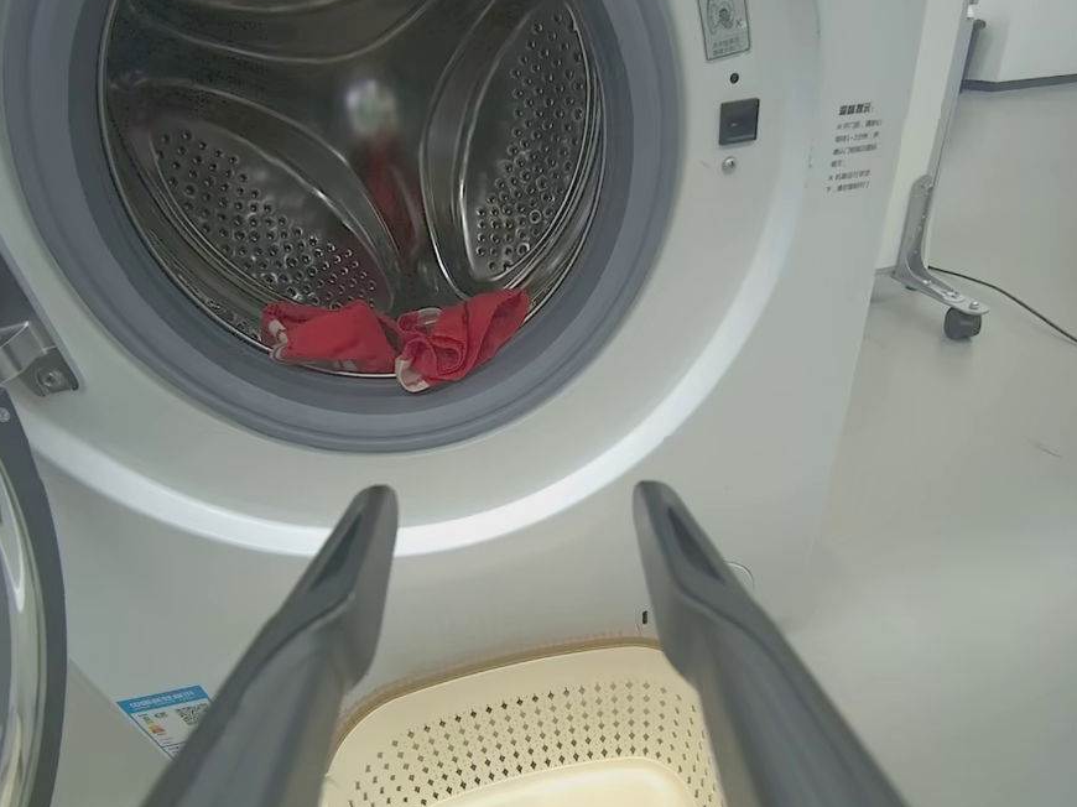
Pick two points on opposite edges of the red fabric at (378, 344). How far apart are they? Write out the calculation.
Physical span ≈ 15.8 cm
Opposite edges: (274, 350), (510, 337)
Span in pixels = √((510 − 274)² + (350 − 337)²) = 236 px
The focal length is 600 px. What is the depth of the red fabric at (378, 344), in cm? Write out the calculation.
Distance = focal length × physical span ÷ span in pixels = 600 × 15.8 ÷ 236 = 40.2 cm
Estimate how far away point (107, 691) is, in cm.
43.1
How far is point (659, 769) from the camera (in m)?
0.481
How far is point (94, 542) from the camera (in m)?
0.359
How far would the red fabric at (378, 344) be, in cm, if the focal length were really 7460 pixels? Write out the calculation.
Distance = focal length × physical span ÷ span in pixels = 7460 × 15.8 ÷ 236 = 499.4 cm
